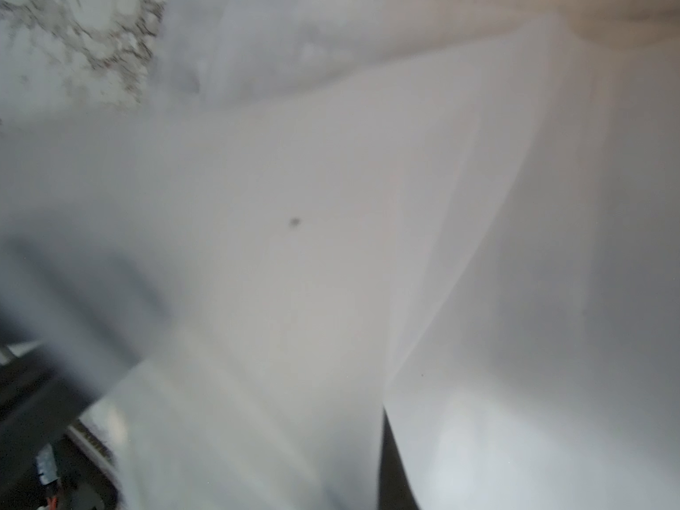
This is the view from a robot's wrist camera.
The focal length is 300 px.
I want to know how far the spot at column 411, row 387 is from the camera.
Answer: 5.8 inches.
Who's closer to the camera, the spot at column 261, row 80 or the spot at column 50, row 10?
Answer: The spot at column 261, row 80.
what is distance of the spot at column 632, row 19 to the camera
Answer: 4.1 inches.
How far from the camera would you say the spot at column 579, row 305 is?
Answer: 4.4 inches.
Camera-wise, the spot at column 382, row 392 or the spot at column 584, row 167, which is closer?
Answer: The spot at column 584, row 167.
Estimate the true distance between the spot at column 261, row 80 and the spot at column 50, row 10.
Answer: 11.1 inches.
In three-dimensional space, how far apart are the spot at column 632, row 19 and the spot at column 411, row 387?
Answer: 6.6 inches.
